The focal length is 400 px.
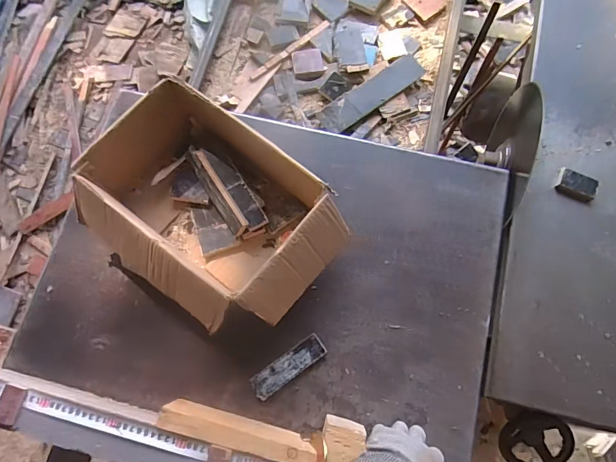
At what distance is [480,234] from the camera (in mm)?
640

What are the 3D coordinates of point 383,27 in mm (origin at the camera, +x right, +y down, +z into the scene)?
(158, -424, 835)

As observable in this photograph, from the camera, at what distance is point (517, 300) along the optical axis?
61.5cm

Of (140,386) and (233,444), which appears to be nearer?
(233,444)

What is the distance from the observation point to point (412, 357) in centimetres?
59.7

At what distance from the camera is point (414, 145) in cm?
75.2

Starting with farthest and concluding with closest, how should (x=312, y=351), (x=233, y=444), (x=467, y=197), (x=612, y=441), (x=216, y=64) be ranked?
1. (x=216, y=64)
2. (x=467, y=197)
3. (x=312, y=351)
4. (x=233, y=444)
5. (x=612, y=441)

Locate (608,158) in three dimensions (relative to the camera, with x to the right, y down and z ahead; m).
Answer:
(0.499, -0.120, 0.657)

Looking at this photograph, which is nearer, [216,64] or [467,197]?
[467,197]

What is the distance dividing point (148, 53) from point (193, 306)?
133.0cm

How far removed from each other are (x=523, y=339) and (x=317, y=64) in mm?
623

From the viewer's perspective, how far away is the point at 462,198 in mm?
657

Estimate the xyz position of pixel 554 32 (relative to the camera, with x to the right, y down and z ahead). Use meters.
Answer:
(0.443, -0.358, 0.717)

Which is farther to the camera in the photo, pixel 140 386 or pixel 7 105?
pixel 7 105

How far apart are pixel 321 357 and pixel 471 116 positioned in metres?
0.725

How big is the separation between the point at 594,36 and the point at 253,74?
634 millimetres

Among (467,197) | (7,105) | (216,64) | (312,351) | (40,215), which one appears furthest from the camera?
(7,105)

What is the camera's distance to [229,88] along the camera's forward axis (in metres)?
0.807

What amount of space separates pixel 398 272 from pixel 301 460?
0.298 meters

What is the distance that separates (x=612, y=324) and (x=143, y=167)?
0.772 metres

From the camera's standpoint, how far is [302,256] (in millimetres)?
542

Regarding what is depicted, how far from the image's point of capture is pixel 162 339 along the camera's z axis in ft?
2.057

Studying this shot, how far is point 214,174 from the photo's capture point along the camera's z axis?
631 millimetres
